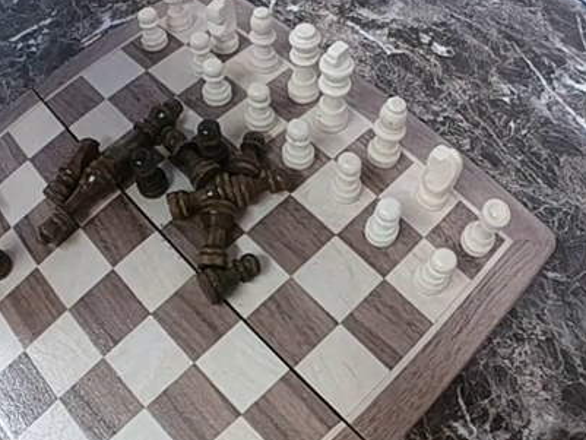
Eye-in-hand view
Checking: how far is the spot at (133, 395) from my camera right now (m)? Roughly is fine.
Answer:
0.20
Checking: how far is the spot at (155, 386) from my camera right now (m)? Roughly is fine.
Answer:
0.20
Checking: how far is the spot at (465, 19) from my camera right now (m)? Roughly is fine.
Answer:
0.34
